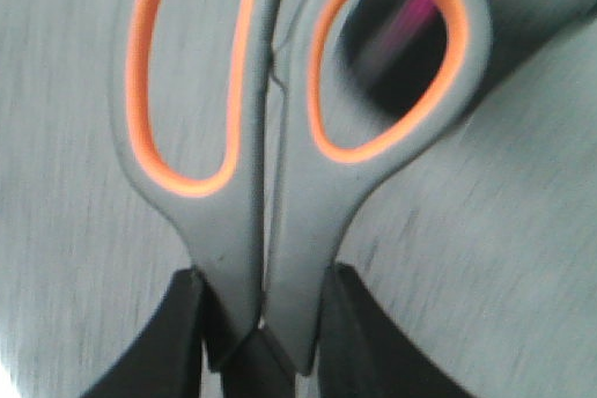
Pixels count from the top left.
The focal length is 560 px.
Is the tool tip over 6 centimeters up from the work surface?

yes

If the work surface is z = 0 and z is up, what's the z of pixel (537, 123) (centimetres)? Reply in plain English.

Pixel (537, 123) is 0.0 centimeters above the work surface.

